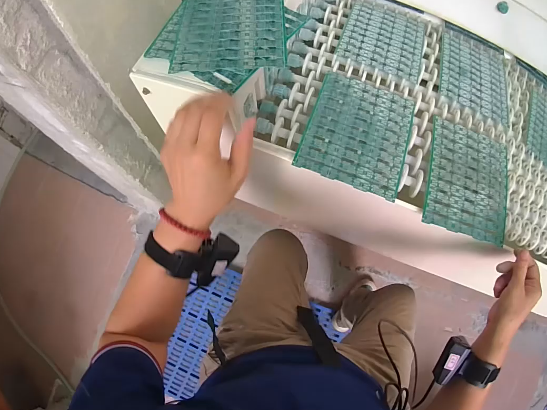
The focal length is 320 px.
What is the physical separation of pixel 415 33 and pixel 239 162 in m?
0.446

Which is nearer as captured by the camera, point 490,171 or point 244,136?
point 244,136

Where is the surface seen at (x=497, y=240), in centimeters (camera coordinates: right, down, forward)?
(32.6, 5.4, 38.5)

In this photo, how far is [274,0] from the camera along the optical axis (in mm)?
391

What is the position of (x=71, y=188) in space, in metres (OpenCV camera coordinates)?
(-1.041, -0.078, 1.435)

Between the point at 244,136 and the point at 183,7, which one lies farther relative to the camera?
the point at 183,7

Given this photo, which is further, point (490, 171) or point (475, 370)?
point (490, 171)

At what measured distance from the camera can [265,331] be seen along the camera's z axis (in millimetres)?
518

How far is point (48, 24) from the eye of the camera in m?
0.401

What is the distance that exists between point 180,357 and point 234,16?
63.0 cm

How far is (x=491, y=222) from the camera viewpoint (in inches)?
15.48

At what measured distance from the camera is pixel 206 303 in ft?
2.060

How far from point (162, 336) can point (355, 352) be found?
361 mm

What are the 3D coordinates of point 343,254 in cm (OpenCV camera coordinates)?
(29.1, 20.6, 130.1)

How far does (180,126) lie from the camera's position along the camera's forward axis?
296mm

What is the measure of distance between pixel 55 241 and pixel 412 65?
1714 mm

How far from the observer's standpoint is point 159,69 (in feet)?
1.196

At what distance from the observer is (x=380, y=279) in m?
1.265

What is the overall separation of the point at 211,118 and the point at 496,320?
430 millimetres

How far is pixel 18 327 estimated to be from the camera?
1.188 meters

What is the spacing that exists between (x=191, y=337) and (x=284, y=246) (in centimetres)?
28.8
